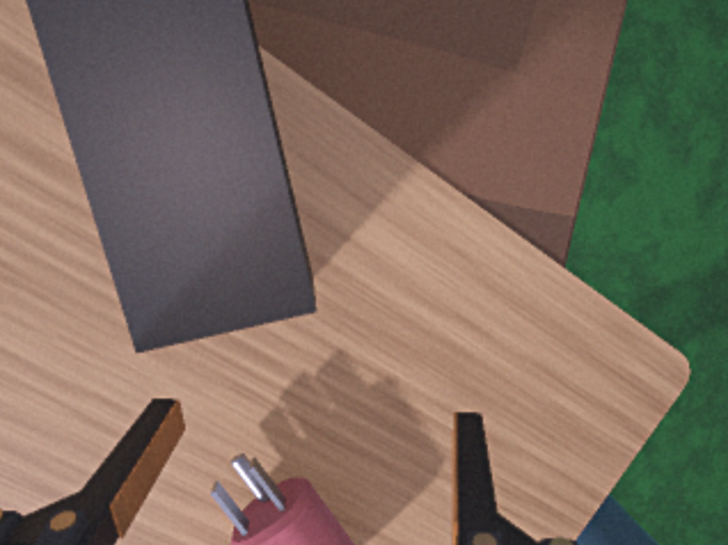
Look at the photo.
| which nearer the block located at 159,85 or the spot at 676,46 | block located at 159,85 |
| Euclidean the block located at 159,85–the spot at 408,518 (mm) | 156 |
| Euclidean distance the spot at 468,310 to the spot at 372,195 (mm) | 49 |
| the spot at 408,518 range from camera (mm) | 205 |
| the spot at 372,195 camera range (mm) | 187 |
| 3D dist the spot at 404,463 to the spot at 351,259 (mm) | 72 |
| point-to-point distance the spot at 676,46–the spot at 214,429 (mm) | 1085 |
| depth reading for the spot at 404,463 (mm) | 202 |
